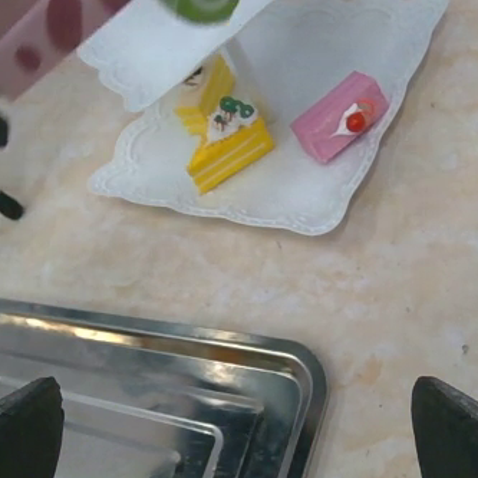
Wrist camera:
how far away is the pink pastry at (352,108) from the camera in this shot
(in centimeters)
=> 44.6 cm
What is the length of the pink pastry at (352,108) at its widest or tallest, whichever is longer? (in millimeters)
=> 69 mm
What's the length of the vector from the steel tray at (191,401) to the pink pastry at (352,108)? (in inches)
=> 9.3 in
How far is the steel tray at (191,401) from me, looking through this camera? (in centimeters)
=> 41.7 cm
